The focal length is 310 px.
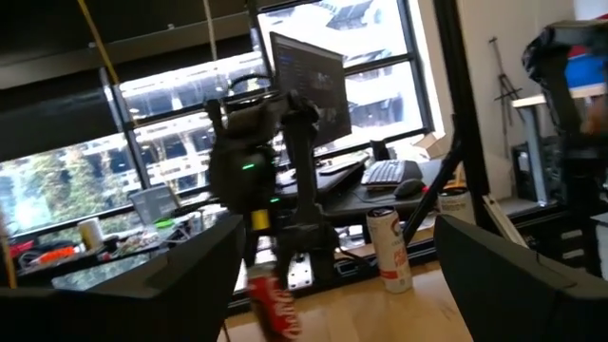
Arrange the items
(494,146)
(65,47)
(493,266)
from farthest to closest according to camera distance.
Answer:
(494,146) → (65,47) → (493,266)

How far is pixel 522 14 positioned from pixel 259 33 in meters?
2.567

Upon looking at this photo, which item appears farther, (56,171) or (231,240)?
(56,171)

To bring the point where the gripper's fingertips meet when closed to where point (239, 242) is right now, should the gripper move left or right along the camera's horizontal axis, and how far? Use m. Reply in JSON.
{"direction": "left", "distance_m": 0.032}

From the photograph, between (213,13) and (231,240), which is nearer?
(231,240)

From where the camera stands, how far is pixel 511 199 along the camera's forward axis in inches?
121.52

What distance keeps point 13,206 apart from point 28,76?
1.187m

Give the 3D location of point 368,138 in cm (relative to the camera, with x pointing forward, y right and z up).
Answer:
(346.1, 68.9, 40.4)

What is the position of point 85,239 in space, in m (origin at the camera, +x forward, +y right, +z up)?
(1.912, -1.387, -0.413)

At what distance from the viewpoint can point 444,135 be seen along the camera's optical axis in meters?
3.137

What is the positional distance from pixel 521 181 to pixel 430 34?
5.606ft

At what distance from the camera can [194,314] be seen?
0.235 feet

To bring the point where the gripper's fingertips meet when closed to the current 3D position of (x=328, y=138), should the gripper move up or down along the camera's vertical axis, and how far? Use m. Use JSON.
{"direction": "up", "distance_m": 0.162}

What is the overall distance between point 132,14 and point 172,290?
10.736 feet

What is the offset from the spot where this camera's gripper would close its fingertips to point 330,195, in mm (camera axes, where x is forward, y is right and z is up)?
(1056, 78, -61)

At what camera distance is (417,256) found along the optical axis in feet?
2.169

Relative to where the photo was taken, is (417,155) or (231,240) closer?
(231,240)

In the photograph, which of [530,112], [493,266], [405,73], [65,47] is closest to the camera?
[493,266]

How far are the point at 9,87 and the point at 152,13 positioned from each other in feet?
4.521

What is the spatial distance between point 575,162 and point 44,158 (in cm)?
368.3

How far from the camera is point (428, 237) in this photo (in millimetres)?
732

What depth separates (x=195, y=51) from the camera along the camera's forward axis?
2.835m

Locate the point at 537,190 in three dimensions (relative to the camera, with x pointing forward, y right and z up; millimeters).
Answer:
(2624, 1986, -141)

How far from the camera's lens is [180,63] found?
9.289ft

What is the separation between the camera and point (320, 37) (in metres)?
3.201

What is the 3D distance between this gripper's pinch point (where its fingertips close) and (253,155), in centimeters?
31.0

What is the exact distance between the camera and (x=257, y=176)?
1.328 ft
